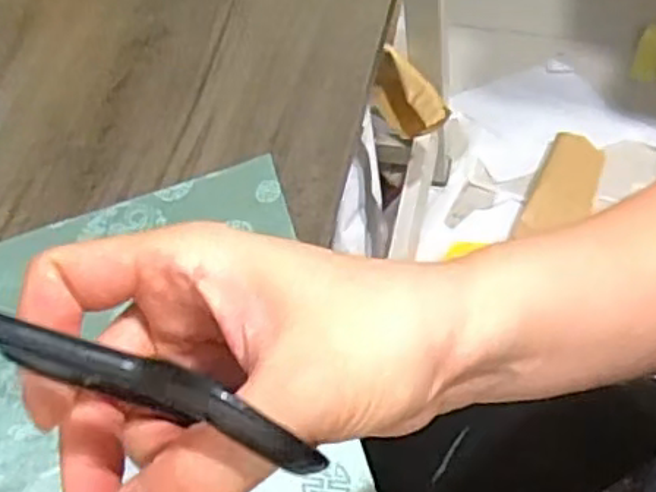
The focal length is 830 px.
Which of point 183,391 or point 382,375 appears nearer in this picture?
point 183,391

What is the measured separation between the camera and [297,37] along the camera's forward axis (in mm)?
586

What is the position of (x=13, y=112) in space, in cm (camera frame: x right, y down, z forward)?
(-21.2, -9.1, 57.6)

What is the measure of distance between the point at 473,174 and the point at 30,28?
2.794 feet

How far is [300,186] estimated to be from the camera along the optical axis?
52.1 centimetres

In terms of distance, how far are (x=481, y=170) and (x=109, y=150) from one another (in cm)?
89.0

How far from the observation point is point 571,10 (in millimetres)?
1521

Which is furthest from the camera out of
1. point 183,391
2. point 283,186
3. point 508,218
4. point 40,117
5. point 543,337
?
point 508,218

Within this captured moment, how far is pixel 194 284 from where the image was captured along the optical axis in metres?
0.230

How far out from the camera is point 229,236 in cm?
23.6

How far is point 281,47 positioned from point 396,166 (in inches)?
31.50

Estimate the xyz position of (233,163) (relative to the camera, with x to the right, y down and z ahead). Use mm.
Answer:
(-59, -53, 535)

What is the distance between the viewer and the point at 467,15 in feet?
5.075

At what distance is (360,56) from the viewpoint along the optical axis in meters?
0.571

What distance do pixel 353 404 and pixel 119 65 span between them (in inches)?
17.38

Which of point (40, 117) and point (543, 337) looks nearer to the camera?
point (543, 337)

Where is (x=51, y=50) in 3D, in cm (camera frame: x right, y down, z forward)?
(-19.9, -14.2, 61.3)

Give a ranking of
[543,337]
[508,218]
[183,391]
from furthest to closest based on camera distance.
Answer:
1. [508,218]
2. [543,337]
3. [183,391]

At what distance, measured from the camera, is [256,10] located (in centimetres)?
60.4

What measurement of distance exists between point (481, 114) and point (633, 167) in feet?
0.880

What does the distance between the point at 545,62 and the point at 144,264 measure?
53.75 inches

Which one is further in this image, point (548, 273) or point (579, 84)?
point (579, 84)

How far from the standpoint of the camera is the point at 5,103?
58.3cm
